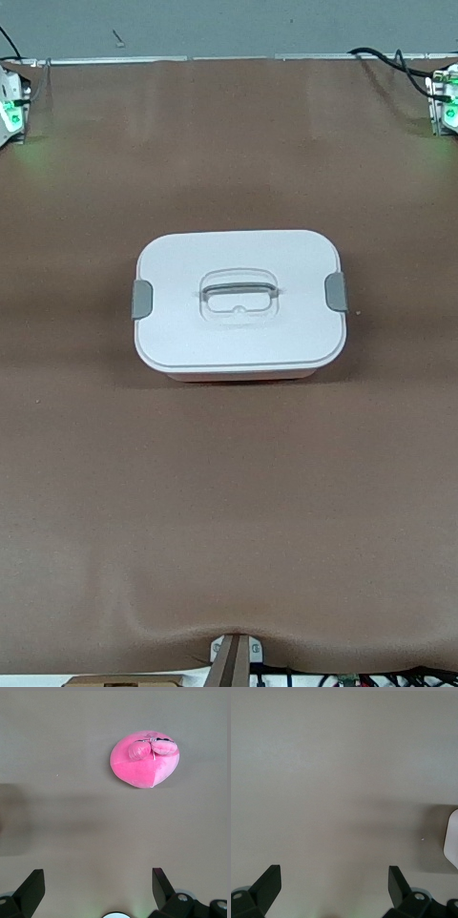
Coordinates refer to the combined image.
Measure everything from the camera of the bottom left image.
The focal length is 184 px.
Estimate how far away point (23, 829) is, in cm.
63.5
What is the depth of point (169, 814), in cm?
61.8
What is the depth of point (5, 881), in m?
0.680
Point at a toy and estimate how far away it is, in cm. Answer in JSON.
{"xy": [145, 762], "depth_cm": 44.1}
